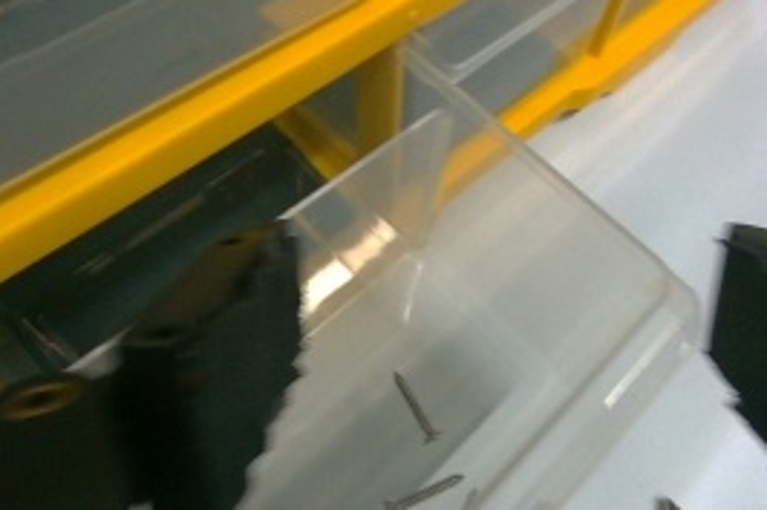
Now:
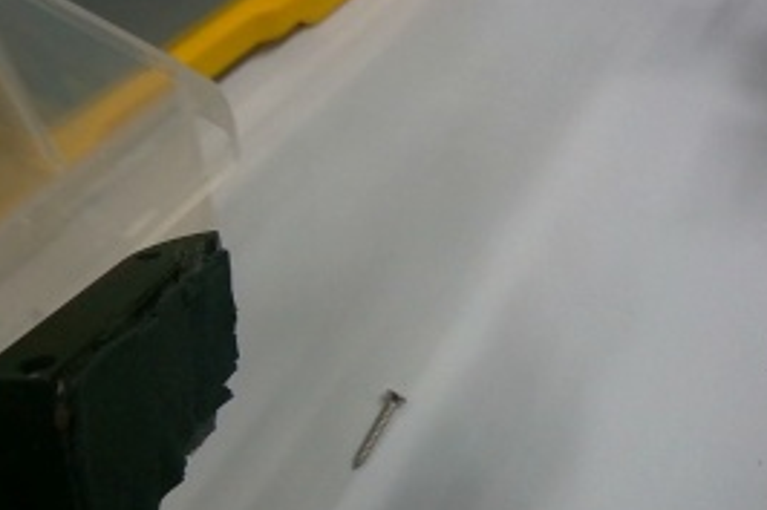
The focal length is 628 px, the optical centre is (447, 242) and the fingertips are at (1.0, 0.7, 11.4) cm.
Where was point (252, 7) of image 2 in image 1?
[572, 83]
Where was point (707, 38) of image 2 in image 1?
out of view
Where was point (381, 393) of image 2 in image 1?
[658, 495]
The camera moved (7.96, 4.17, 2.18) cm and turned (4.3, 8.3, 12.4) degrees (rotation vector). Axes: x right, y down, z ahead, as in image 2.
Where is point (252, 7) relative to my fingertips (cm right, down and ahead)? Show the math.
In image 1: (572, 83)
Lens distortion: small
With the camera's turn undone = (572, 83) rotated by (-4.3, -8.3, -12.4) degrees = (448, 121)
Parallax in x = 448 - 252 = 196 px
Pixels from centre = 448 - 447 = 1 px
Depth = (focal length × move right - pixels from centre × move ahead) / parallax = (628 × 7.96 - 1 × 2.18) / 196 = (4998.88 - 2.18) / 196 = 4996.7 / 196 = 25.5 cm
Right of the camera = (x - centre x) × depth / focal length = (252 - 447) × 25.5 / 628 = -7.9 cm
Down from the camera = (y - centre y) × depth / focal length = (7 - 242) × 25.5 / 628 = -9.5 cm
From the fingertips = (right, down, depth) - fingertips = (-7.9, -9.5, 25.5) - (1.0, 0.7, 11.4) = (-8.9, -10.2, 14.1) cm
Between the fingers? no
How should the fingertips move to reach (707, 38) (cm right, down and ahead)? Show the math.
In image 1: out of view, so can't triangulate
Depth by eye ≈ 32.1 cm
Right of the camera = (x - centre x) × depth / focal length = (707 - 447) × 32.1 / 628 = 13.3 cm
Down from the camera = (y - centre y) × depth / focal length = (38 - 242) × 32.1 / 628 = -10.4 cm
From the fingertips = (right, down, depth) - fingertips = (13.3, -10.4, 32.1) - (1.0, 0.7, 11.4) = (12.3, -11.1, 20.7) cm
Between the fingers? no
